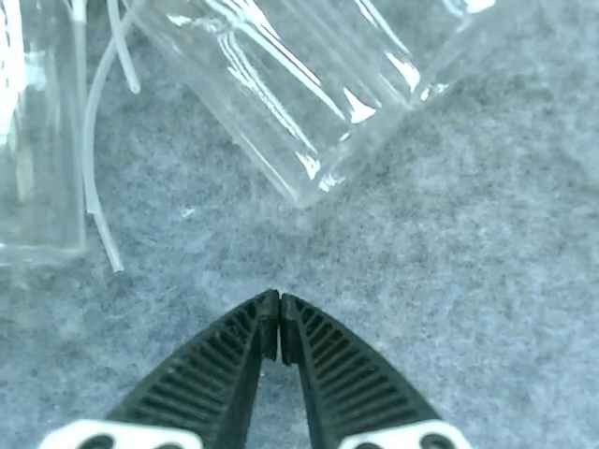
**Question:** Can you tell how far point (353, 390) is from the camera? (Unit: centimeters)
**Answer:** 8.8 cm

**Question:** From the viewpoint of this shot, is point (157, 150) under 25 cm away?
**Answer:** yes

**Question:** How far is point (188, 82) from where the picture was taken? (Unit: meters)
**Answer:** 0.149 m

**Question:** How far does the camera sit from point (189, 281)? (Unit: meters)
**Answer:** 0.139 m

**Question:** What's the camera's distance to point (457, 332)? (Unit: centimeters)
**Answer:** 13.0 cm

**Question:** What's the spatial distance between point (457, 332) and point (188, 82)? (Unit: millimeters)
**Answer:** 123 mm

